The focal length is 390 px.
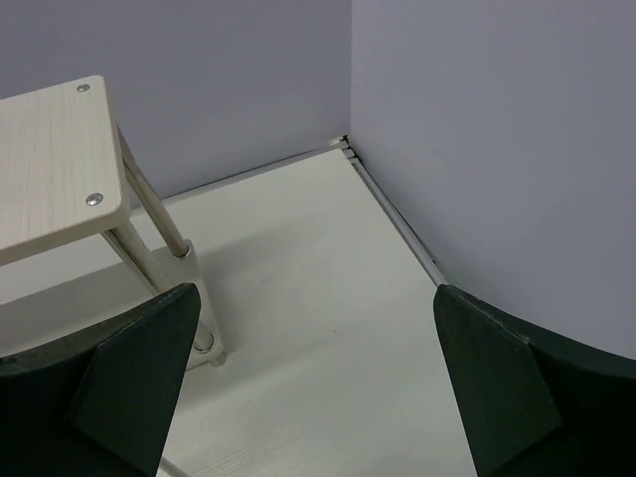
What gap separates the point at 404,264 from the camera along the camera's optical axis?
63.8 cm

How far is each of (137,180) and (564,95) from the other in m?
0.446

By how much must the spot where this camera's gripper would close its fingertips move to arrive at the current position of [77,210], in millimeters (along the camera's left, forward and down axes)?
(168, 126, -40)

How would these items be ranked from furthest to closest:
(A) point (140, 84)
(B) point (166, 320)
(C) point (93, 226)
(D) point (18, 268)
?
(D) point (18, 268)
(A) point (140, 84)
(C) point (93, 226)
(B) point (166, 320)

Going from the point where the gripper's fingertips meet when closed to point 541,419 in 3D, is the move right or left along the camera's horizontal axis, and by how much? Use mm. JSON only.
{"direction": "right", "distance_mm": 45}

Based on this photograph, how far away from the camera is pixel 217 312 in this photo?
23.74 inches

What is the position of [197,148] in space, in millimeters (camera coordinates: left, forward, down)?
(214, 713, -161)

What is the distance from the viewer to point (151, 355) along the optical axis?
0.109m

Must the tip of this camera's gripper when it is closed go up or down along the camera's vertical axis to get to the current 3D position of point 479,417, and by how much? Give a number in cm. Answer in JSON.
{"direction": "down", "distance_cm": 2.9}

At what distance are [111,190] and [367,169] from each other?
1.901ft

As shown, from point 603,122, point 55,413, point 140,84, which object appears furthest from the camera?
point 140,84

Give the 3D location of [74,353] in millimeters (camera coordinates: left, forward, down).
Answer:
(50, 81, 24)

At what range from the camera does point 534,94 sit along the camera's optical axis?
36.4 centimetres

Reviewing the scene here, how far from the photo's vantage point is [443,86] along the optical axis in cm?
48.3

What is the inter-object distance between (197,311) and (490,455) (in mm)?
106

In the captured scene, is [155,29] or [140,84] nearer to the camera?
[155,29]

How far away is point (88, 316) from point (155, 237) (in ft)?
0.651

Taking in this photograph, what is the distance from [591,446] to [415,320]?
535 millimetres

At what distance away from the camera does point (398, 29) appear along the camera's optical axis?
0.525 m

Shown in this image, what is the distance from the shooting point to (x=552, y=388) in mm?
72

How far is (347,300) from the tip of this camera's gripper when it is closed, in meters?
0.465

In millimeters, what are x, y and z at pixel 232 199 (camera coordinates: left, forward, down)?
(156, 743, -72)

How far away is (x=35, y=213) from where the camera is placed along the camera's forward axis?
275 millimetres

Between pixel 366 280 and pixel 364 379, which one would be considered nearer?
pixel 364 379

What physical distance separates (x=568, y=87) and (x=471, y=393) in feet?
1.071

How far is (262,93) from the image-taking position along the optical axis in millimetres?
680

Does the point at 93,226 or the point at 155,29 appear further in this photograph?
the point at 155,29
